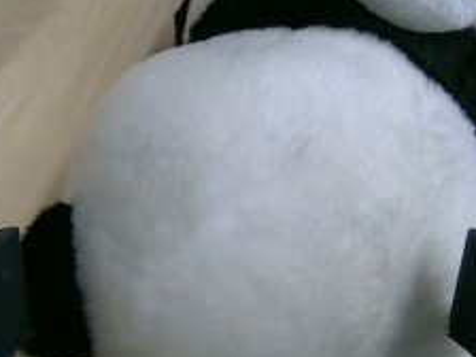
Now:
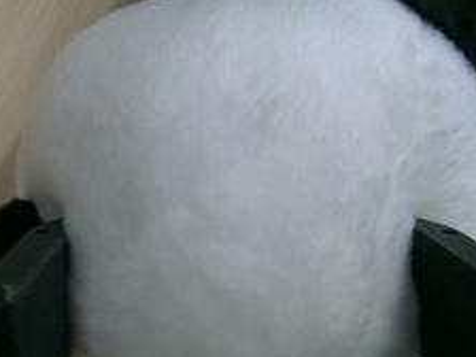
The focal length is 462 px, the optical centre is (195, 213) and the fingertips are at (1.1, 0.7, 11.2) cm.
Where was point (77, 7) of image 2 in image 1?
[95, 59]
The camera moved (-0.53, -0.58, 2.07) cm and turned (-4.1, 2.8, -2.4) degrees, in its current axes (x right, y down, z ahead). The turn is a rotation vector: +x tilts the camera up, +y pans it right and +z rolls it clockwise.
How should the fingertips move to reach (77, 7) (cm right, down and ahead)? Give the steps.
Match in image 1: (95, 59)
Lens distortion: small
With the camera's turn undone = (95, 59) rotated by (4.1, -2.8, 2.4) degrees = (76, 14)
Shift in y = 14 − 7 = 7 px, too small to triangulate
Estimated depth ≈ 21.3 cm
Right of the camera = (x − centre x) × depth / focal length = (77 − 195) × 21.3 / 462 = -5.4 cm
Down from the camera = (y − centre y) × depth / focal length = (7 − 213) × 21.3 / 462 = -9.5 cm
Offset = (right, down, depth) − fingertips = (-5.4, -9.5, 21.3) − (1.1, 0.7, 11.2) = (-6.5, -10.2, 10.1) cm
Would the fingertips close on that exact spot? no
